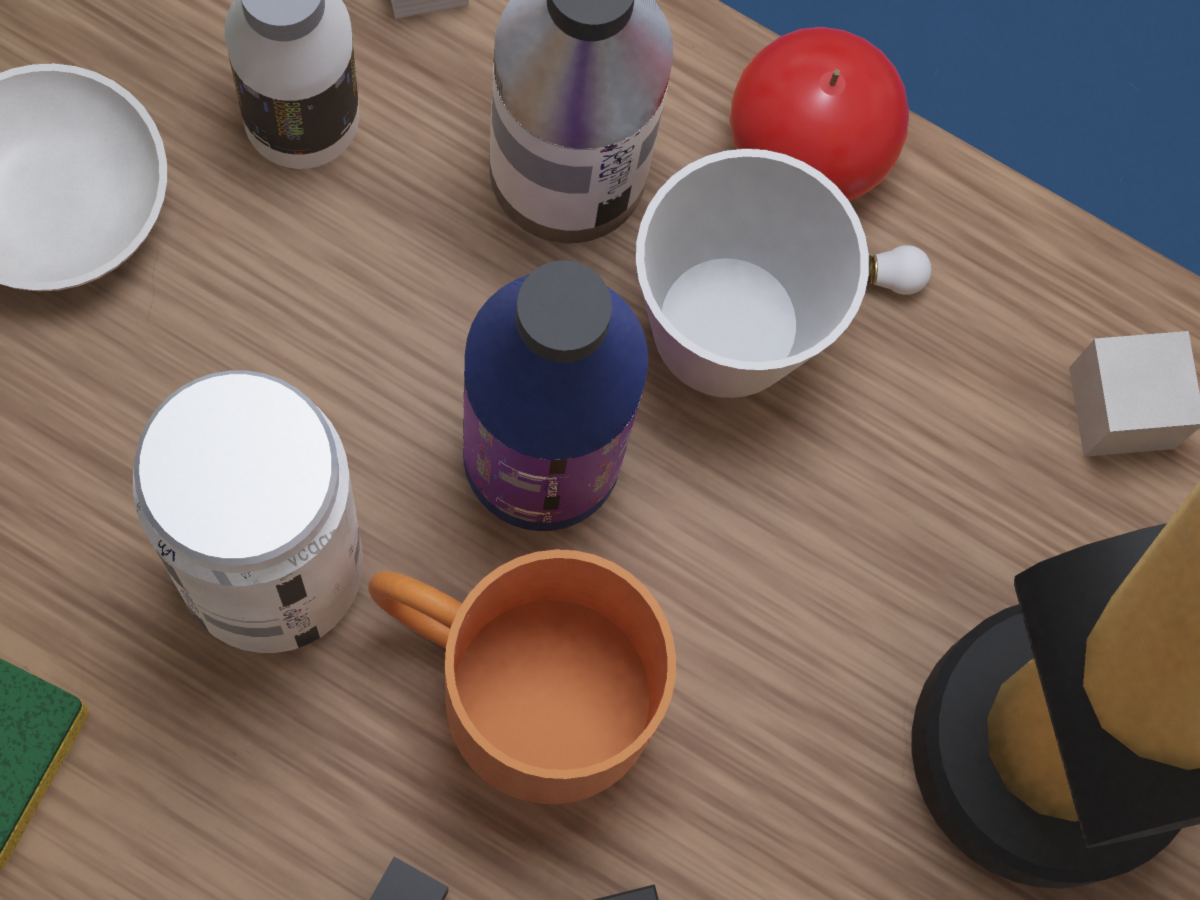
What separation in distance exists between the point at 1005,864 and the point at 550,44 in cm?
33.9

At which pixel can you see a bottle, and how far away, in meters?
(550, 396), 0.741 meters

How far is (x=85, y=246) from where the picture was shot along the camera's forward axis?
894 millimetres

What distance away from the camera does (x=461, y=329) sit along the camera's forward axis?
2.951ft

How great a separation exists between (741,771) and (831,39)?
285 mm

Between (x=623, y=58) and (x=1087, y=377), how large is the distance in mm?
236

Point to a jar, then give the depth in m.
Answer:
(250, 509), 0.721 m

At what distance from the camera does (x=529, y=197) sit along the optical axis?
876 mm

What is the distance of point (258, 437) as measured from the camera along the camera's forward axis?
0.728 m

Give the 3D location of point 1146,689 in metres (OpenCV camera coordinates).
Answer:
(0.144, 0.063, 0.596)

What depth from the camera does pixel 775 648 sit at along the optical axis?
874 mm

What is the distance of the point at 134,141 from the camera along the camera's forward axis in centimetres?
89.6

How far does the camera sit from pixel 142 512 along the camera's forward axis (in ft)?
2.419

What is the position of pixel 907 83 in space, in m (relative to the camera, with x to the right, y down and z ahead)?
(0.246, -0.294, 1.810)

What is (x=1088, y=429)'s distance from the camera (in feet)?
2.929

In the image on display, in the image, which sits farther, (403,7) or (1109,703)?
(403,7)

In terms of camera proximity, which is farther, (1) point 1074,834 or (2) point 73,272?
(2) point 73,272

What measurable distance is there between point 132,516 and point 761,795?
0.866ft
